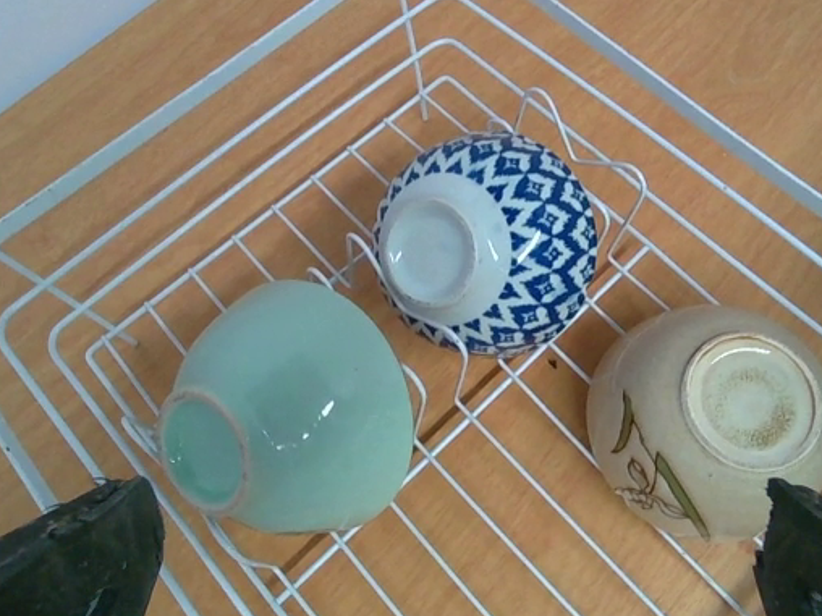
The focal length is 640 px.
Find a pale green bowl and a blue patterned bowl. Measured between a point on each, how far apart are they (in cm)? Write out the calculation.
Pale green bowl: pixel (287, 429), depth ≈ 24.8 cm
Blue patterned bowl: pixel (484, 235), depth ≈ 26.9 cm
Offset in the image plane ≈ 11.1 cm
Depth offset = 26.9 - 24.8 = 2.1 cm
Distance = sqrt(offset in the image plane^2 + depth offset^2) = sqrt(11.1^2 + 2.1^2) = 11.3 cm
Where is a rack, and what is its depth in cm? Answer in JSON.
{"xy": [118, 333], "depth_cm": 37.1}
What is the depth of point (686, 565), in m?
0.314
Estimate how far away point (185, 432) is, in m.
0.242
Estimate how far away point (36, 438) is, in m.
0.353
